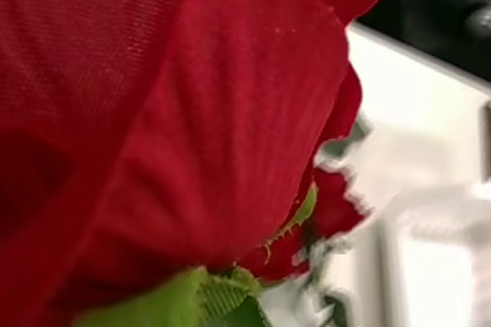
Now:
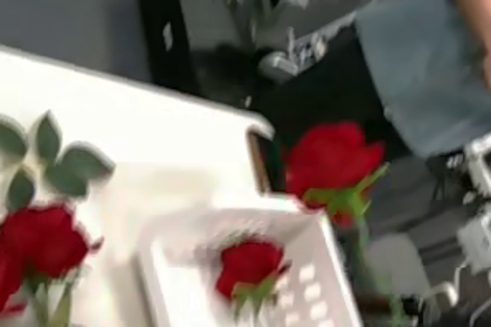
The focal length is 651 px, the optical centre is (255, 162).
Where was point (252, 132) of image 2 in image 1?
[487, 107]
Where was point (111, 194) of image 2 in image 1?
[365, 155]
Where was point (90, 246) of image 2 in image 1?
[360, 216]
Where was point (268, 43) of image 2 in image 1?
out of view
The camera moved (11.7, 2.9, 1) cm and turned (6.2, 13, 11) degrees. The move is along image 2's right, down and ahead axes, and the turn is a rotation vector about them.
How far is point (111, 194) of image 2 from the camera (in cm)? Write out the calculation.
Same point in image 1: (365, 155)
Lens distortion: small
With the camera's turn undone = (365, 155) rotated by (-6.2, -13, -11) degrees = (221, 219)
Disparity in x = 221 - 111 = 110 px
Pixels from centre = 221 - 255 = -34 px
Depth = (focal length · move right - pixels from centre · move ahead) / disparity = (651 · 11.7 - (-34) · 1) / 110 = (7616.7 - (-34)) / 110 = 7650.7 / 110 = 69.6 cm
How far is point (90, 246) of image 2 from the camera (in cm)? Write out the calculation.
Same point in image 1: (360, 216)
Lens distortion: small
With the camera's turn undone = (360, 216) rotated by (-6.2, -13, -11) degrees = (228, 280)
Disparity in x = 228 - 90 = 138 px
Pixels from centre = 228 - 255 = -27 px
Depth = (focal length · move right - pixels from centre · move ahead) / disparity = (651 · 11.7 - (-27) · 1) / 138 = (7616.7 - (-27)) / 138 = 7643.7 / 138 = 55.4 cm
